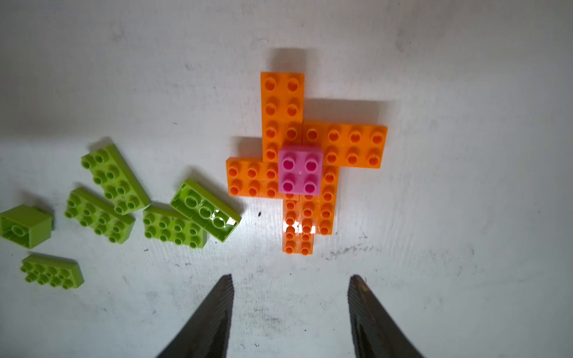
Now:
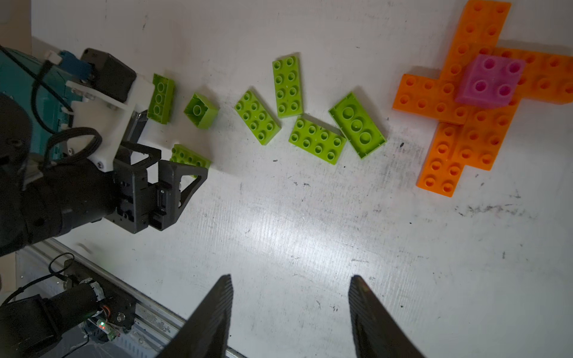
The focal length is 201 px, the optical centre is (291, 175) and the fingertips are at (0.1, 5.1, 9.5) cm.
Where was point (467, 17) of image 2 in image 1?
[265, 97]
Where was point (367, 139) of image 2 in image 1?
[221, 222]
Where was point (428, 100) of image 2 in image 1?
[257, 187]
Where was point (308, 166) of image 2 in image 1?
[181, 249]
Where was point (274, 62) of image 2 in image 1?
[82, 159]
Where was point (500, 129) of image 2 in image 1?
[327, 202]
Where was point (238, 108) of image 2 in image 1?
[70, 216]
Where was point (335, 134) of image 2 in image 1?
[190, 222]
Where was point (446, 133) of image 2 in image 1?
[289, 206]
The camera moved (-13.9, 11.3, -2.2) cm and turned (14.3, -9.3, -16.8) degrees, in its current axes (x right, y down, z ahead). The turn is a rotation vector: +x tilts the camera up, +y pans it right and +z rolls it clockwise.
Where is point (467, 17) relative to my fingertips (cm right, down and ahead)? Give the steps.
Match in image 1: (265, 97)
Lens distortion: small
With the camera's turn undone = (265, 97) rotated by (-14.3, 9.3, 16.8) degrees = (313, 151)
Parallax in x = 313 - 467 = -154 px
Pixels from centre = 313 - 291 = 22 px
Depth = (focal length × move right - pixels from centre × move ahead) / parallax = (201 × (-13.9) - 22 × (-2.2)) / (-154) = (-2793.9 - (-48.4)) / (-154) = -2745.5 / (-154) = 17.8 cm
Right of the camera ≈ 15.7 cm
Down from the camera ≈ -13.1 cm
From the fingertips = (right, down, depth) - fingertips = (15.7, -13.1, 17.8) - (0.1, 5.1, 9.5) = (15.6, -18.2, 8.3) cm
Between the fingers? no
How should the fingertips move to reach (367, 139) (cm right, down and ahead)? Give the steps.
Match in image 1: (221, 222)
Lens distortion: small
With the camera's turn undone = (221, 222) rotated by (-14.3, 9.3, 16.8) degrees = (233, 256)
Parallax in x = 233 - 367 = -134 px
Pixels from centre = 233 - 291 = -58 px
Depth = (focal length × move right - pixels from centre × move ahead) / parallax = (201 × (-13.9) - (-58) × (-2.2)) / (-134) = (-2793.9 - 127.6) / (-134) = -2921.5 / (-134) = 21.8 cm
Right of the camera ≈ 8.2 cm
Down from the camera ≈ -3.6 cm
From the fingertips = (right, down, depth) - fingertips = (8.2, -3.6, 21.8) - (0.1, 5.1, 9.5) = (8.1, -8.7, 12.3) cm
Between the fingers? no
